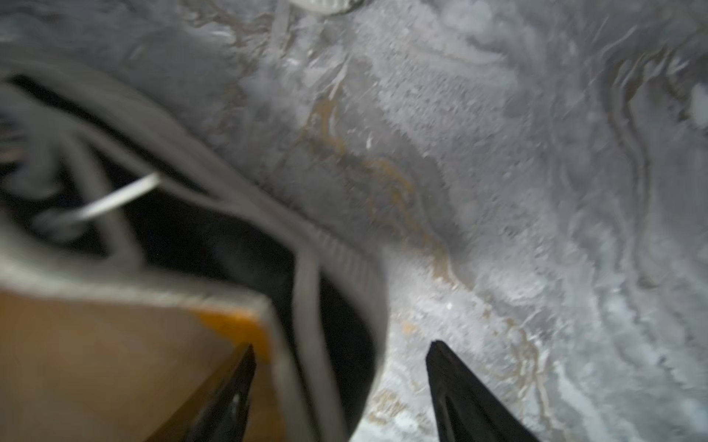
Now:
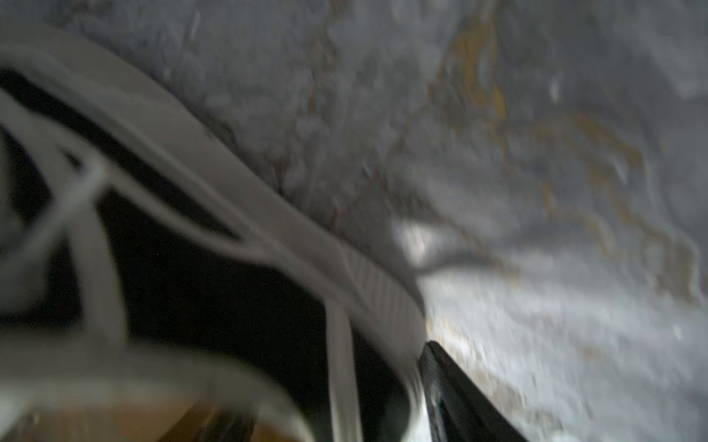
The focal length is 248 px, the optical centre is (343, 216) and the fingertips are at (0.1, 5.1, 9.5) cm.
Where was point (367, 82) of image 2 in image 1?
[263, 119]
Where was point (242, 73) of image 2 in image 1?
[171, 92]
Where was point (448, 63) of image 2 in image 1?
[312, 117]
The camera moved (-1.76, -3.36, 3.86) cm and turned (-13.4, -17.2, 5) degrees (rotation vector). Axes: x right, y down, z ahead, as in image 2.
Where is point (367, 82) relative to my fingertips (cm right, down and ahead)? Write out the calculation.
Match in image 1: (263, 119)
Lens distortion: small
Without the rotation = (263, 119) rotated by (13.4, 17.2, -5) degrees = (324, 57)
Parallax in x = 324 − 367 = -43 px
Pixels from centre = 324 − 343 = -19 px
Depth = (focal length × move right − pixels from centre × move ahead) ÷ parallax = (248 × (-1.76) − (-19) × 3.86) ÷ (-43) = (-436.48 − (-73.34)) ÷ (-43) = -363.14 ÷ (-43) = 8.4 cm
Right of the camera ≈ 0.8 cm
Down from the camera ≈ -4.2 cm
Offset = (right, down, depth) − fingertips = (0.8, -4.2, 8.4) − (0.1, 5.1, 9.5) = (0.7, -9.3, -1.1) cm
Would the fingertips close on that exact spot? no
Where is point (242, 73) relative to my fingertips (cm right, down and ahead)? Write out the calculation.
Match in image 1: (171, 92)
Lens distortion: small, but non-square pixels can throw off triangulation
Depth by eye ≈ 9.8 cm
Right of the camera ≈ -4.0 cm
Down from the camera ≈ -5.3 cm
Offset = (right, down, depth) − fingertips = (-4.0, -5.3, 9.8) − (0.1, 5.1, 9.5) = (-4.1, -10.4, 0.3) cm
Would the fingertips close on that exact spot? no
